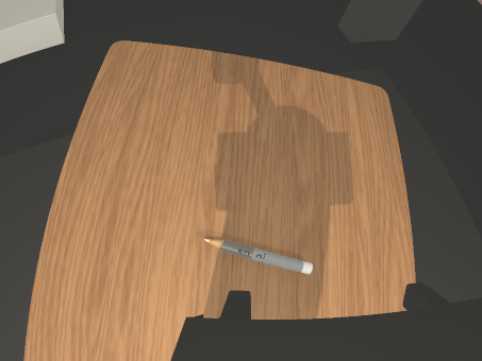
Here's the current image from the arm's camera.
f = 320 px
EE-frame vertical error the surface at (115, 118) ... 9.9 centimetres up
remaining gripper advance to the marker @ (262, 256) ... 18.0 centimetres
lateral gap from the fingertips to the marker @ (262, 256) ... 2.3 centimetres left
the surface at (346, 230) distance (gripper tips) ... 23.9 centimetres
the surface at (115, 118) side relative to gripper (left/right) ... left
